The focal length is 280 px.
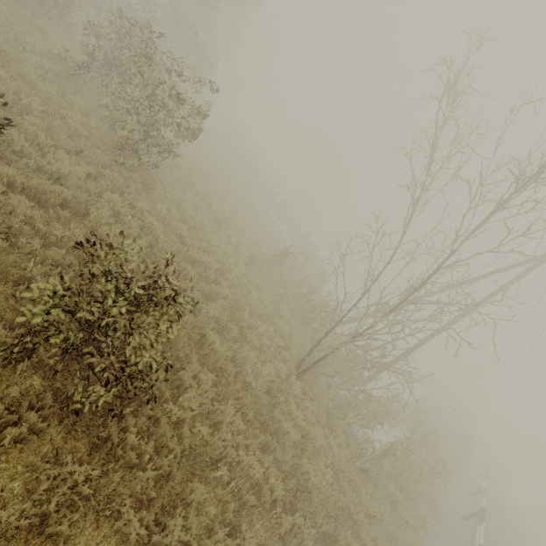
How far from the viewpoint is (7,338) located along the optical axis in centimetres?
374

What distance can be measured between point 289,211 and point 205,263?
18.9m

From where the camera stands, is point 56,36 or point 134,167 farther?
point 56,36

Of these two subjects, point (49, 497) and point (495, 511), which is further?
point (495, 511)

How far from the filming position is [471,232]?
25.6ft

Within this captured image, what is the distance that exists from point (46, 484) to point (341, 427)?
8743 millimetres

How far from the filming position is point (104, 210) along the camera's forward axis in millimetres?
6836

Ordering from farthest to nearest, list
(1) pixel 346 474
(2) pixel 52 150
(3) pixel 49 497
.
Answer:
(1) pixel 346 474, (2) pixel 52 150, (3) pixel 49 497

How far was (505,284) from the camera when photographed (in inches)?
518

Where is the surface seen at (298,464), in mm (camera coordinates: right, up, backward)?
(644, -4933, -7227)

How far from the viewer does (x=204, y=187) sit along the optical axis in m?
14.2

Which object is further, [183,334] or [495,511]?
[495,511]

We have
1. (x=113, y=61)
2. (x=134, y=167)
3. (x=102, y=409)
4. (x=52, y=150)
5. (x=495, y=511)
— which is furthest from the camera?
(x=495, y=511)

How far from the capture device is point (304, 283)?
15.1m

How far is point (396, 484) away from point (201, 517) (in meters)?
8.79

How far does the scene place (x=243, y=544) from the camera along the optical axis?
15.3 ft

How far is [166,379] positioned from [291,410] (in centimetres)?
542

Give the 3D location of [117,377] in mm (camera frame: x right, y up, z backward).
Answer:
(-1990, -1339, -3588)

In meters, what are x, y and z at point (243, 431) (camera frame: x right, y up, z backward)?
(-0.71, -3.84, -6.82)

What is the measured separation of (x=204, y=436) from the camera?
5872 millimetres

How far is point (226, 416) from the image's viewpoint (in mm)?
6008

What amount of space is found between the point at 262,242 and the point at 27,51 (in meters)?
12.1
